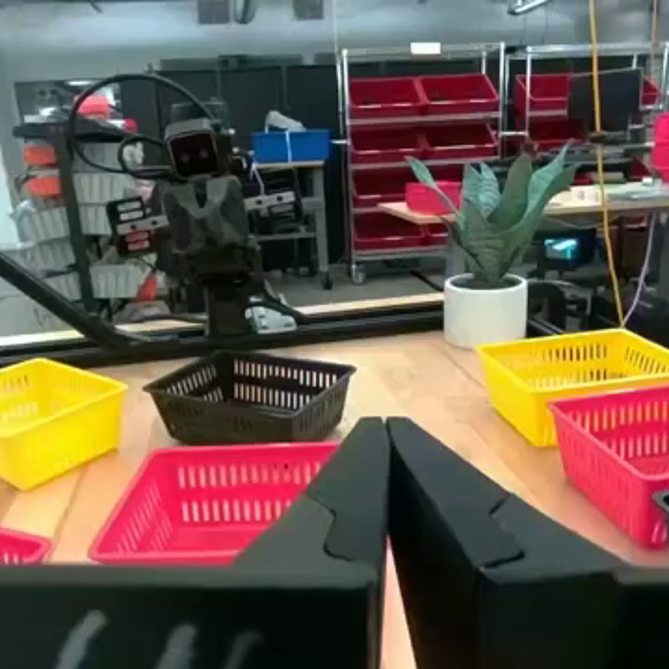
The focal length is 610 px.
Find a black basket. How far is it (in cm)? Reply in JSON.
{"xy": [236, 387], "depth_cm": 59.3}
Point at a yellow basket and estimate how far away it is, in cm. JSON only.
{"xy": [38, 428], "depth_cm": 45.1}
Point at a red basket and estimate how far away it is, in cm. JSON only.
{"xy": [666, 437], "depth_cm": 44.8}
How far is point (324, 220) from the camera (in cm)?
432.8
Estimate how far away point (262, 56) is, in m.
4.426
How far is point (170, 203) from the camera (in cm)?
55.0
